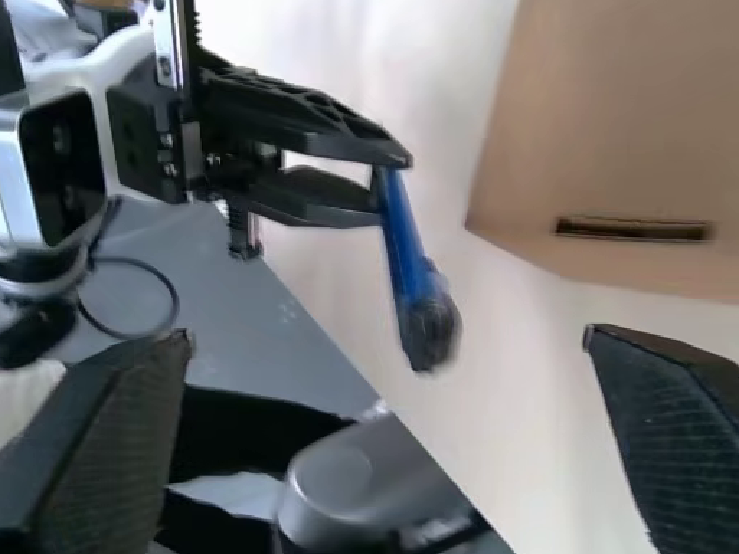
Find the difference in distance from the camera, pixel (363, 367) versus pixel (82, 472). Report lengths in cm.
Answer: 20.8 centimeters.
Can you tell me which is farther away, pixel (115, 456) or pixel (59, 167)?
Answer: Pixel (59, 167).
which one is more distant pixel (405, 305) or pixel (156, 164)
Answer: Pixel (156, 164).
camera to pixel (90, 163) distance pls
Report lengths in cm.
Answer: 17.8 centimeters.
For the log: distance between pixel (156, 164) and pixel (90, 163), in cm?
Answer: 2.0 centimeters.
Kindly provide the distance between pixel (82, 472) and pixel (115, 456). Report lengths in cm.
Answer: 0.8 centimeters.
